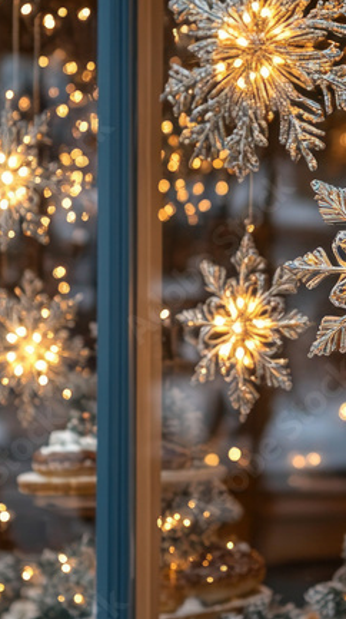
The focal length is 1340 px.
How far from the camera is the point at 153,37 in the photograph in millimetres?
2731

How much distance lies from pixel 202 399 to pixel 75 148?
2.17ft

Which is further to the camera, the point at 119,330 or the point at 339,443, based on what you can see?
the point at 339,443

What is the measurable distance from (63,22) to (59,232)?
493 millimetres

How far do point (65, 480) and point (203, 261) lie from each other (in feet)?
2.06

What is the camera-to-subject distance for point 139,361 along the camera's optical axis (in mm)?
2746

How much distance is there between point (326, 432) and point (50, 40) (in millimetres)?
1864

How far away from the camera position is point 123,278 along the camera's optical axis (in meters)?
2.75

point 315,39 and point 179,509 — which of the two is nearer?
point 315,39

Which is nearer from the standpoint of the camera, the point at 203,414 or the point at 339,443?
the point at 203,414

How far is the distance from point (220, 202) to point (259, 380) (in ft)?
1.56

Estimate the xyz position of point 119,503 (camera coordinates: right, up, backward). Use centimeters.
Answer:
(-11, -39, -274)

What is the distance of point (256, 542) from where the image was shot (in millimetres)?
3179

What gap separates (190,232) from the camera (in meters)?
2.84

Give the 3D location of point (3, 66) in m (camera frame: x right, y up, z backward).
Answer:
(-0.43, 0.62, -3.43)

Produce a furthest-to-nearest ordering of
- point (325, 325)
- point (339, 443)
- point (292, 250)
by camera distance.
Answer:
point (339, 443)
point (292, 250)
point (325, 325)

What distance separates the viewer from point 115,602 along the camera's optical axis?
2.72 metres

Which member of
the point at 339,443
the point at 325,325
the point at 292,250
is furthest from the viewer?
the point at 339,443

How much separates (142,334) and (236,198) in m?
0.38

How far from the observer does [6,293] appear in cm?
337

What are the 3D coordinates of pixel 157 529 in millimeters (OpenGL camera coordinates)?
(-30, -456, -2802)

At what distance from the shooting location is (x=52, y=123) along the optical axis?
3211 millimetres

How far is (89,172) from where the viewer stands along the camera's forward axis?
3058mm
